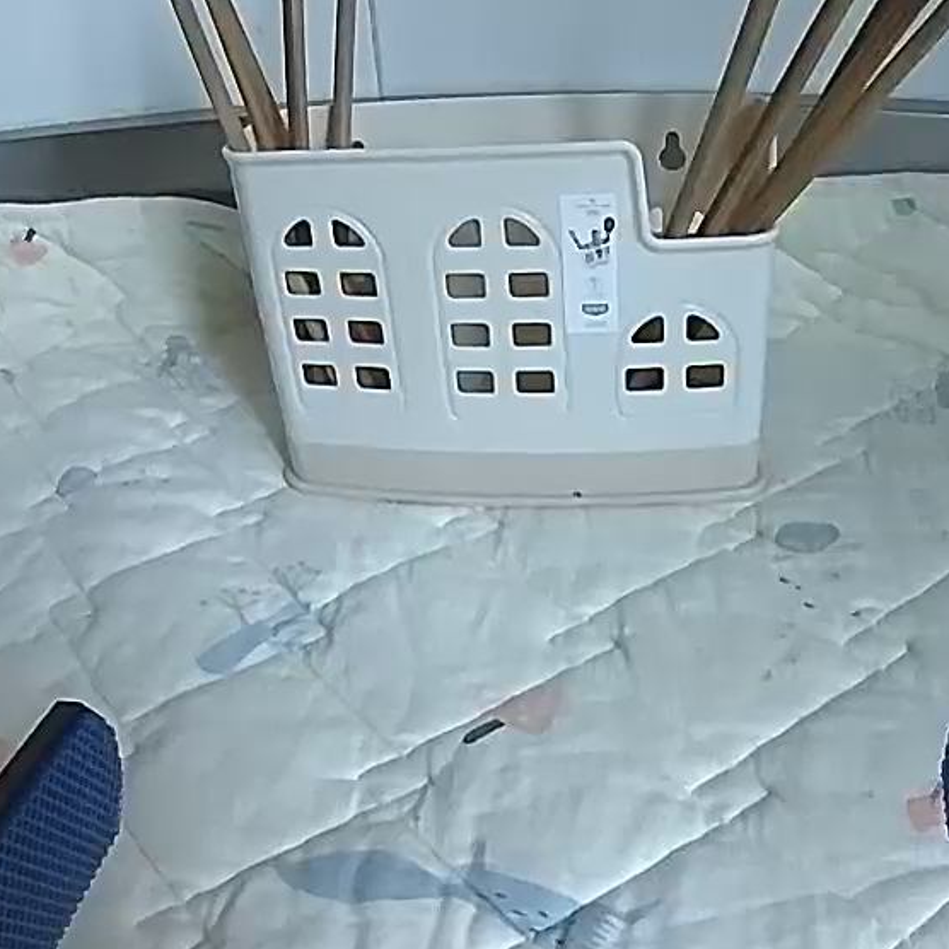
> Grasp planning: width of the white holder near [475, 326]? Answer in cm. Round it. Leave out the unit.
19
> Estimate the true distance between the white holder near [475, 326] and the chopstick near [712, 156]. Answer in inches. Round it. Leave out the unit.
4
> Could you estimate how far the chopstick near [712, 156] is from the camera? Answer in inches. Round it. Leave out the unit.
14
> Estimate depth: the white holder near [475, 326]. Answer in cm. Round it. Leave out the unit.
37
